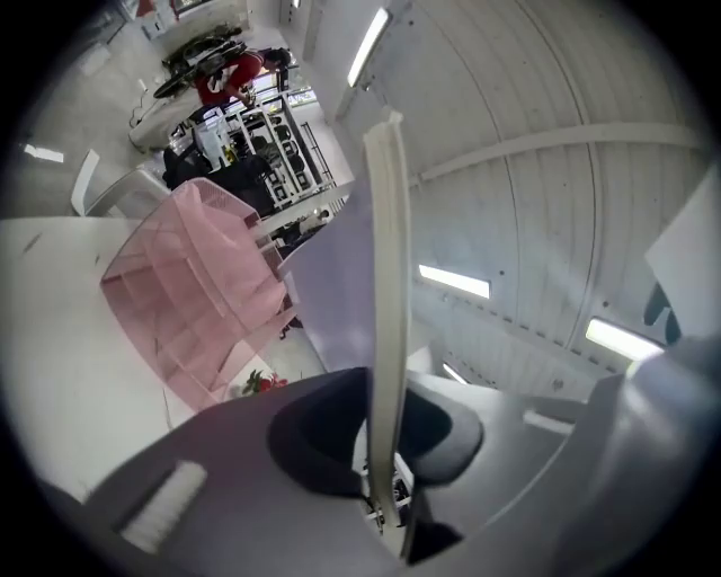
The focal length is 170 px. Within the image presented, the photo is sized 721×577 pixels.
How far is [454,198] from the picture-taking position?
1797mm

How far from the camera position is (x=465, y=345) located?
10.299 feet

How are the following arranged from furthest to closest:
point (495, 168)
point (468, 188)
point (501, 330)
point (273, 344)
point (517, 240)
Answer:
point (273, 344)
point (501, 330)
point (468, 188)
point (517, 240)
point (495, 168)

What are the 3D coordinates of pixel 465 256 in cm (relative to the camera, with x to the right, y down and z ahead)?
(138.8, -40.1, 211.9)

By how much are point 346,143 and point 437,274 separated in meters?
3.098

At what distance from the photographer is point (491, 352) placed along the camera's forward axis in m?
2.443

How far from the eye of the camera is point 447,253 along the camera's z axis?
241.0 cm

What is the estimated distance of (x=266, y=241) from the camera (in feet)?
1.480

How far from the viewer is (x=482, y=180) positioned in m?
1.350

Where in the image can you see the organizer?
(193, 304)

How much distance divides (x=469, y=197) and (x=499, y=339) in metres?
2.112

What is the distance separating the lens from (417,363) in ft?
12.481

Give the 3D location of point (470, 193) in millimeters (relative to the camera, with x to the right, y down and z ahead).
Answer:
(1164, -1017, 1564)

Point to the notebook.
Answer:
[338,282]

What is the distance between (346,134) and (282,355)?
13.813 ft

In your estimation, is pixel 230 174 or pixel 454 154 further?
pixel 454 154

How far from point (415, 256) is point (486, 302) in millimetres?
1610

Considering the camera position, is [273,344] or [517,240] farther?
[273,344]

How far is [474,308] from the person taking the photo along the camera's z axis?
2366 mm
